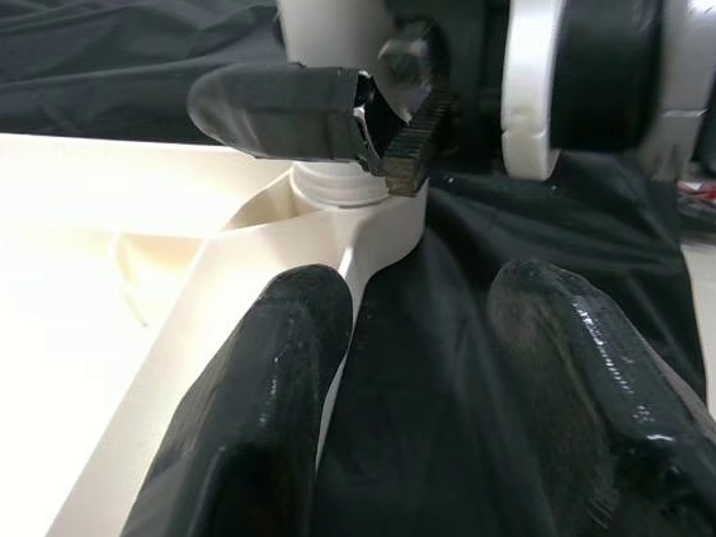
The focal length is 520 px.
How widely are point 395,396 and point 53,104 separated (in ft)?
0.89

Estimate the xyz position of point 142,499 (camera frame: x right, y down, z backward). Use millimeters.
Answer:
(-25, 27, -61)

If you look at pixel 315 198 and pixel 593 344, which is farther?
pixel 315 198

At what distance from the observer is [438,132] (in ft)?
0.39

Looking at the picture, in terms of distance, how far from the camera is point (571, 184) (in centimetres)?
20.6

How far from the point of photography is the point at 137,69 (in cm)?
31.8

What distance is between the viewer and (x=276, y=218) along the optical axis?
0.19 m

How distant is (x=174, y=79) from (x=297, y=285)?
259mm

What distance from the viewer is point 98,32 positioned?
36.4 centimetres

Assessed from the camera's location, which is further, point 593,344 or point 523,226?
point 523,226

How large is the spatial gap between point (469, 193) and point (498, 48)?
103 millimetres

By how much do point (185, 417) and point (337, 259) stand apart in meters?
0.11

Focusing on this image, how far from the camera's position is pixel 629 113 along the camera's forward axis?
0.11 m

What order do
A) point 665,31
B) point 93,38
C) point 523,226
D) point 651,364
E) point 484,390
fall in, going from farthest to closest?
point 93,38 > point 523,226 > point 484,390 > point 665,31 > point 651,364

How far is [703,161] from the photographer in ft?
0.36

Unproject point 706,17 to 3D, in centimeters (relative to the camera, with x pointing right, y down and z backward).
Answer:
(6.6, -4.8, -9.5)

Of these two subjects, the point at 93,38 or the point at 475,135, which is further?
the point at 93,38

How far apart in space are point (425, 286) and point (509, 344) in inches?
3.13

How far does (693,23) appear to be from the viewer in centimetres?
9.6

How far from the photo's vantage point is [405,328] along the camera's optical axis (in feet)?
0.55

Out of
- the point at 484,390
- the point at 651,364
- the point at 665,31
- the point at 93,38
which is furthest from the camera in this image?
the point at 93,38

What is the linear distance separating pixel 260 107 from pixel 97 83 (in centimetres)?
23.7

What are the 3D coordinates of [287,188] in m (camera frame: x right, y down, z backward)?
(-0.025, -0.029, -0.186)
